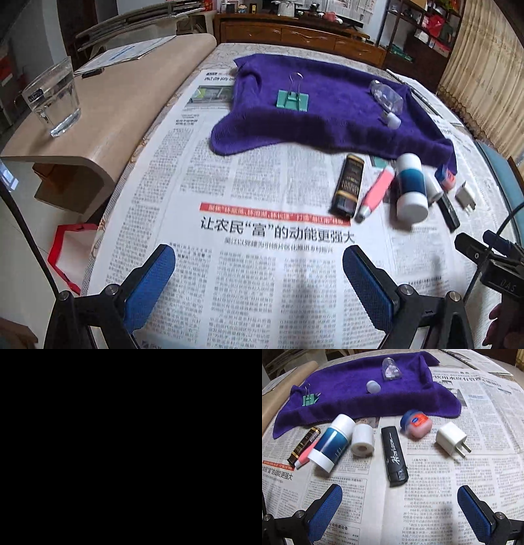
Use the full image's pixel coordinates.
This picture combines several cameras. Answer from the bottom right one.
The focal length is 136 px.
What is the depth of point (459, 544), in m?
0.101
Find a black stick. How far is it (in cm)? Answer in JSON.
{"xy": [394, 456], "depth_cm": 15.4}
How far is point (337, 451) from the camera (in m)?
0.155
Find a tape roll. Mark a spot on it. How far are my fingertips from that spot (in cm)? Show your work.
Where the fingertips would meet: at (401, 484), depth: about 12.9 cm
Tape roll: at (362, 439), depth: about 15.1 cm
Forward = object depth - fingertip depth = 15.1 - 12.9 = 2.2 cm
Right of the fingertips: about -4.4 cm
Down from the fingertips: about -4.5 cm
Total distance = sqrt(forward^2 + right^2 + down^2) = sqrt(2.2^2 + (-4.4)^2 + (-4.5)^2) = 6.7 cm
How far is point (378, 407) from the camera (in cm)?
19.6
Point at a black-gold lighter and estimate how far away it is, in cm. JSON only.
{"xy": [304, 445], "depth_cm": 18.1}
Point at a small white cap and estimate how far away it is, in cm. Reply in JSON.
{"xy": [373, 386], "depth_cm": 22.7}
